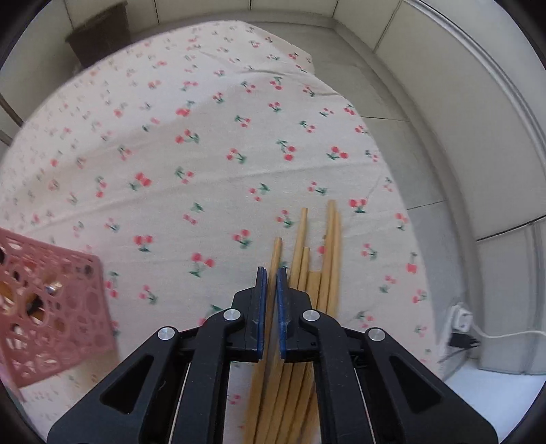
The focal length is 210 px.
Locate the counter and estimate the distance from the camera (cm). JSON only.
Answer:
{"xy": [205, 154], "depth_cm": 13.7}

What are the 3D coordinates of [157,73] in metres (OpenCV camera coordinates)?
(-0.120, -0.155, 0.152)

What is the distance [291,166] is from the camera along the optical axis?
14.5 cm

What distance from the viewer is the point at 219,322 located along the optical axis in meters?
0.071

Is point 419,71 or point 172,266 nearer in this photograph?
point 172,266

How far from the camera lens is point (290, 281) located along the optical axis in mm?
123

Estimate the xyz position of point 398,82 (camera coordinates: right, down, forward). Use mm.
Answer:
(426, -479, 502)

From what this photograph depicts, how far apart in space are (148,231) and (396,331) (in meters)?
0.190

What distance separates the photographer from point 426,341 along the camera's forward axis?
121 mm

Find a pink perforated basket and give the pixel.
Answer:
(51,307)

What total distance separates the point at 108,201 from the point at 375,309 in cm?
20.8

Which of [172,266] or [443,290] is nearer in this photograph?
[172,266]

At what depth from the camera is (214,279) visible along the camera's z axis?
120 millimetres

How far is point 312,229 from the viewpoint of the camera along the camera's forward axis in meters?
0.135

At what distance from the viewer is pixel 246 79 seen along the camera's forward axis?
6.15 inches

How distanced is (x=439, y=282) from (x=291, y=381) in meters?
0.544

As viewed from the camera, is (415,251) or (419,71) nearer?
(415,251)

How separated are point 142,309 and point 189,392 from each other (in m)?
0.094

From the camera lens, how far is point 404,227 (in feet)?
0.477
